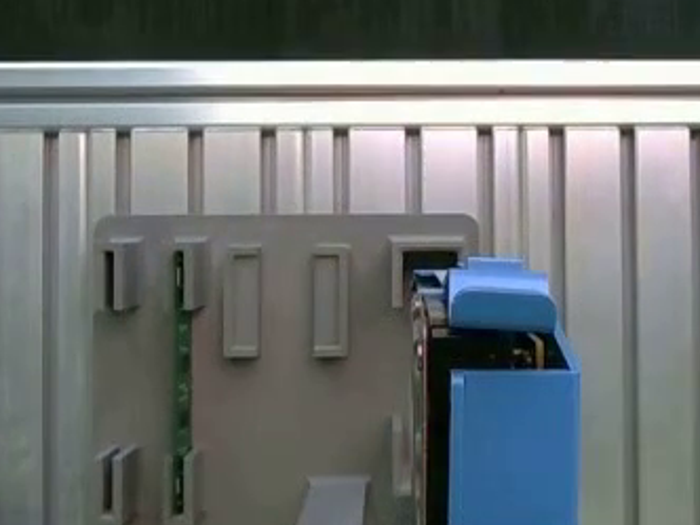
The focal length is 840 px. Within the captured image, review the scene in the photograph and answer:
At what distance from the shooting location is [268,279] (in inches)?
17.81

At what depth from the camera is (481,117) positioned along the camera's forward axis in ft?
1.49

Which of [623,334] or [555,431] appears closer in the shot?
[555,431]

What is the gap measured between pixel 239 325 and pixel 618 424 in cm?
21.4

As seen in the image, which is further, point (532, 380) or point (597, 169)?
point (597, 169)

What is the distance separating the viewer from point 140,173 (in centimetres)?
46.6

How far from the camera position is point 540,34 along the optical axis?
125.7 centimetres

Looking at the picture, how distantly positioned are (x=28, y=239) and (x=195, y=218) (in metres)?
0.09

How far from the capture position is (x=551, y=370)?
0.390 ft

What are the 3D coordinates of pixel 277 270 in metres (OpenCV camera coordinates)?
(-0.038, 0.004, 0.452)

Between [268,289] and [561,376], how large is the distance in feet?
1.12

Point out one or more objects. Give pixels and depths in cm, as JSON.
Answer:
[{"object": "rack", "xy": [281, 391], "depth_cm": 45.5}, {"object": "disk", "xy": [507, 426], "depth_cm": 11.8}]

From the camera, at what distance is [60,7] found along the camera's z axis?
4.300 ft

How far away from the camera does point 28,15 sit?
4.313ft

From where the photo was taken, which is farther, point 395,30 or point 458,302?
point 395,30

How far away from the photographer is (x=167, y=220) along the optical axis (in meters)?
0.46

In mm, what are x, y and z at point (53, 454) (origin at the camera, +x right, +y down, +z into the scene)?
(-159, 103, 473)

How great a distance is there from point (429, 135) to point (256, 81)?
0.10m
